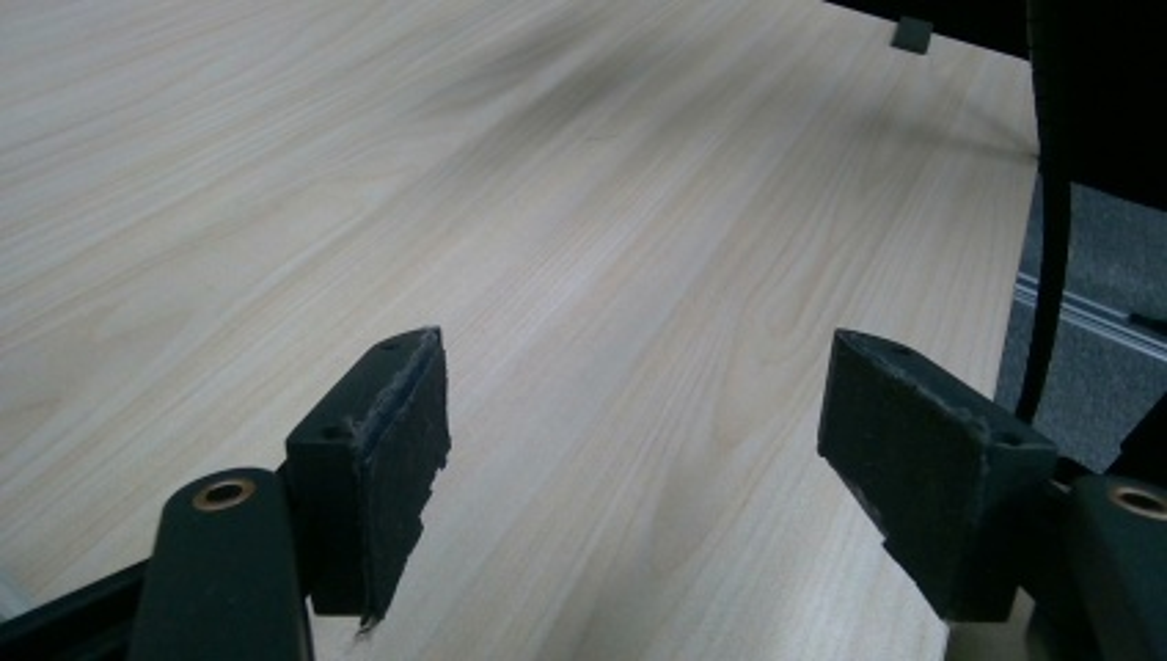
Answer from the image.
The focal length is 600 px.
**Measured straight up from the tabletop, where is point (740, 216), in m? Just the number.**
0.000

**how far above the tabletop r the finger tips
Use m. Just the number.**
0.066

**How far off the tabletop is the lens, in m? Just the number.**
0.157

